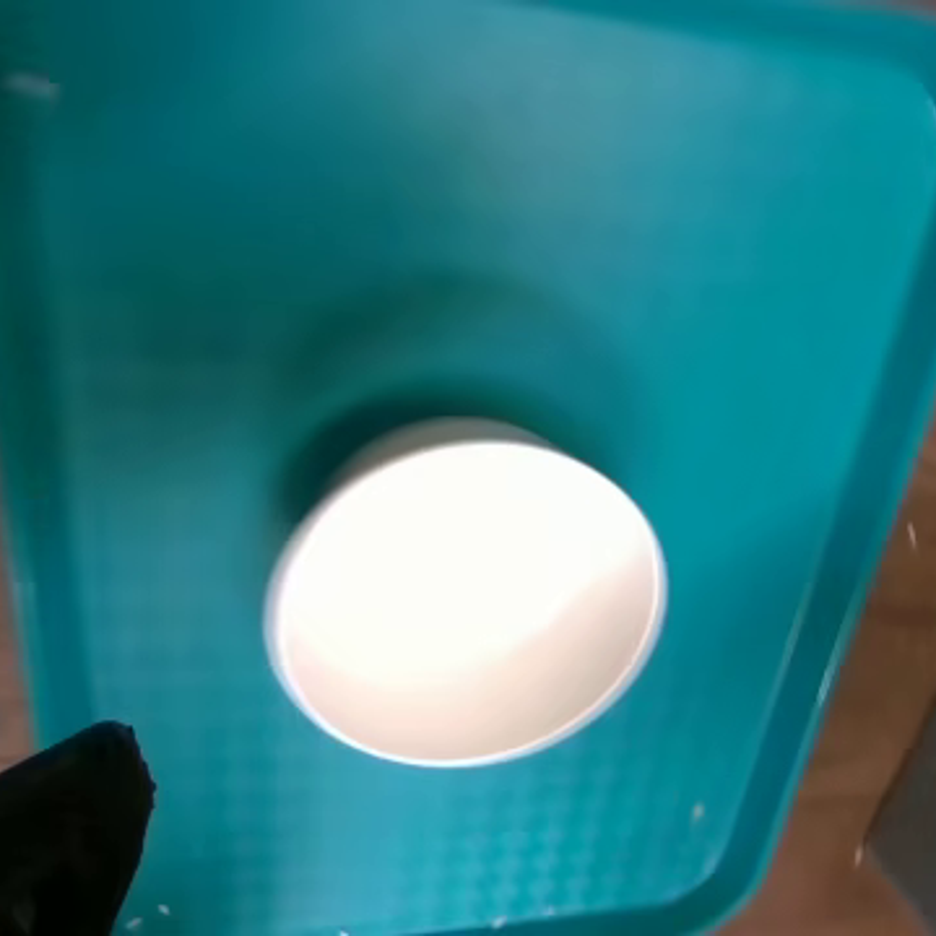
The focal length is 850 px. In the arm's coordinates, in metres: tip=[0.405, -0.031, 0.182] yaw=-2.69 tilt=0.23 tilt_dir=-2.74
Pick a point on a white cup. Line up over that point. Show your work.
White cup: pixel (464, 596)
Going straight down, the gripper lands at: (407, 307)
Error right in the picture ≈ 0.009 m
Error up in the picture ≈ -0.081 m
Picture right, in the arm's axes = (cos(yaw), sin(yaw)) = (cos(-2.69), sin(-2.69)) = (-0.900, -0.436)
Picture up, in the arm's axes = (-sin(yaw), cos(yaw)) = (0.436, -0.900)
Move = error right * picture right + error up * picture up = 0.009 * (-0.900, -0.436) + (-0.081) * (0.436, -0.900) = (-0.043, 0.069) m
Target = tip + move = (0.405, -0.031) + (-0.043, 0.069) = (0.362, 0.038) m
Length of the move = sqrt((-0.043)^2 + 0.069^2) = 0.081 m
Already lined up (within 0.02 m)? 0.081 >= 0.02, so no
